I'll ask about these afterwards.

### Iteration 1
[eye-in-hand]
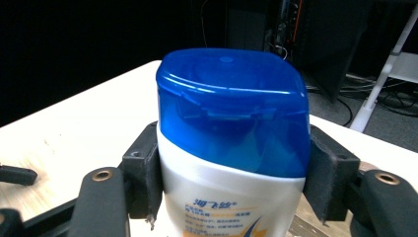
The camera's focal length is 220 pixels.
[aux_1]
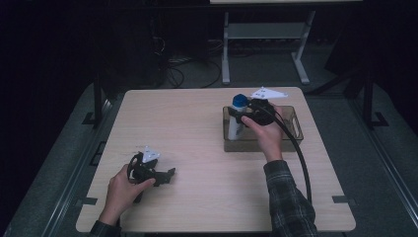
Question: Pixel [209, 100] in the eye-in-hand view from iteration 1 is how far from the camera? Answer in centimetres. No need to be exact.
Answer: 6

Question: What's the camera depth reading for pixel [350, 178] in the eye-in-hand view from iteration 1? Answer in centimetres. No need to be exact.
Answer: 7


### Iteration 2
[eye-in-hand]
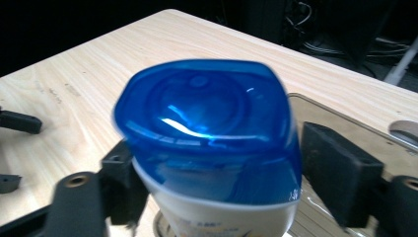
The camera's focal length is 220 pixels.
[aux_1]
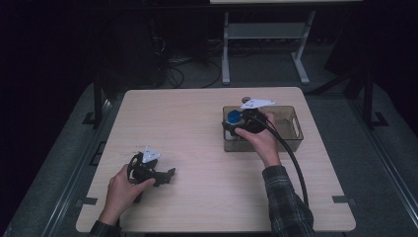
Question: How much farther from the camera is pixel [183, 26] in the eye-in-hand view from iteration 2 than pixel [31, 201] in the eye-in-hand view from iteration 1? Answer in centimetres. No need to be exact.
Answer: 17

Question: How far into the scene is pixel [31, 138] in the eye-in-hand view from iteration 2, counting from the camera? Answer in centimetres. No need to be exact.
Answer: 28

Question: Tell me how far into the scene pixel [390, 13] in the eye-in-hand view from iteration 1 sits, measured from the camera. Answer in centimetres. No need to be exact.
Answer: 140

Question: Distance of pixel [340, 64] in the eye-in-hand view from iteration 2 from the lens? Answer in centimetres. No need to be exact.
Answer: 138

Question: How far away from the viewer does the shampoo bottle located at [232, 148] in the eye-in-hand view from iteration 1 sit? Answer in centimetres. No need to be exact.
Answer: 7

